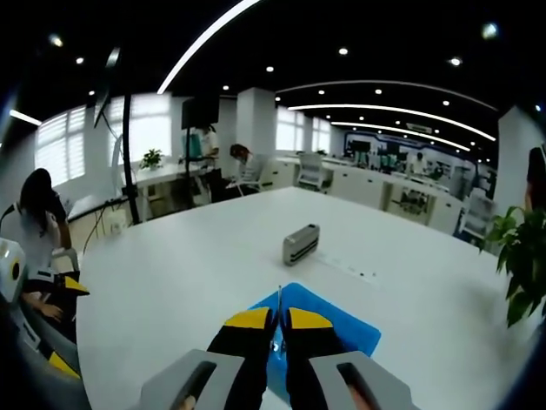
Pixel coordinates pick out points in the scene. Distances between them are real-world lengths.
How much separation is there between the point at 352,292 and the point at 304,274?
11.2cm

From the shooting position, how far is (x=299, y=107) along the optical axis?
5180mm

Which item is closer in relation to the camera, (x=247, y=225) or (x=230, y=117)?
(x=247, y=225)

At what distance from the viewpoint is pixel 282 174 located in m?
3.49

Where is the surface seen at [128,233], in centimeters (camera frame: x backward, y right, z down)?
(-49.2, -50.9, 8.8)

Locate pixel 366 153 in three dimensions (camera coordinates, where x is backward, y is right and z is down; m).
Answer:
(-4.893, 2.797, -1.597)

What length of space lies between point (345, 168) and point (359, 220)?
7.501 feet

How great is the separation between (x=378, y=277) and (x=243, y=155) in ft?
6.84

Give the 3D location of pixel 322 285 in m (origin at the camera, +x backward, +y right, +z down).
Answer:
(-0.338, 0.100, 0.161)

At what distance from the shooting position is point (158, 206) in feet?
9.93

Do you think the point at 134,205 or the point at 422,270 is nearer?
the point at 422,270

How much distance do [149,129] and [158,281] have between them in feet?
14.62

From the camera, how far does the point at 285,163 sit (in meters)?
3.38

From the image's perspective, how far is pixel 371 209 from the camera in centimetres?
82.1

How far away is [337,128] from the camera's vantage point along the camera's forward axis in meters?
5.67

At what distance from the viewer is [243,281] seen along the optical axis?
13.54 inches

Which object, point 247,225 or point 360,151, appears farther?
point 360,151

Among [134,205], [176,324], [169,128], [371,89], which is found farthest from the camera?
[169,128]

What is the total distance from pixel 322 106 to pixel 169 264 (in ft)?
18.32

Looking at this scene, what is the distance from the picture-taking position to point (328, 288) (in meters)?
0.33

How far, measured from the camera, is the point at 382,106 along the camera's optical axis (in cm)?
350.6

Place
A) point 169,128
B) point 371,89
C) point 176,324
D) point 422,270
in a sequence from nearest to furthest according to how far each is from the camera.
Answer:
point 176,324 < point 422,270 < point 371,89 < point 169,128

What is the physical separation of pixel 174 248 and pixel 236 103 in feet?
16.91
